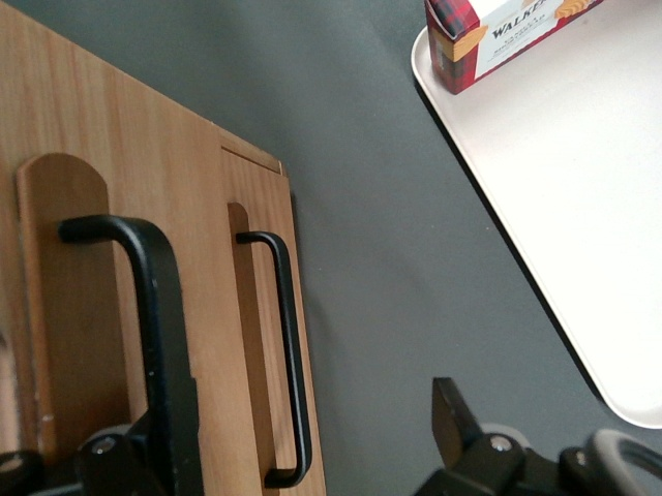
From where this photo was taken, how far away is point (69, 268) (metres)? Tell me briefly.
In camera coordinates, point (69, 268) has a depth of 0.137 m.
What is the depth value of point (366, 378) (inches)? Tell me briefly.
Seen from the camera, point (366, 378) lies at a depth of 15.0 in.
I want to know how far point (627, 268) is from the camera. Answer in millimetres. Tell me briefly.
Looking through the camera, point (627, 268) is about 321 mm away.
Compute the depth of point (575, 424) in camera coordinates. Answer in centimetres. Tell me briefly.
The z-distance from the camera to point (575, 424) is 33.4 cm.
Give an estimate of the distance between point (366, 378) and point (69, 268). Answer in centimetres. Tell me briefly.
Going straight from point (366, 378) to point (69, 268) covers 29.7 cm.
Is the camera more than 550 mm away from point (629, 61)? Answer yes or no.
No
